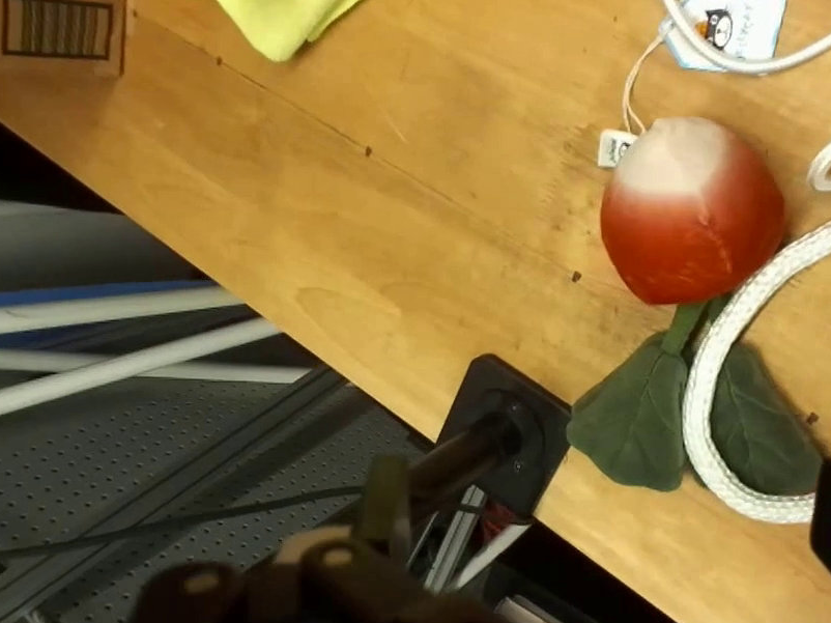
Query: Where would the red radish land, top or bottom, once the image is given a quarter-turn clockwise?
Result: bottom
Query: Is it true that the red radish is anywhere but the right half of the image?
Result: no
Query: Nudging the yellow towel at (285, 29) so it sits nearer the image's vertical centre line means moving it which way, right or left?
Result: right
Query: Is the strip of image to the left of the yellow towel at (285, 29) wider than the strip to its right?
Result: no
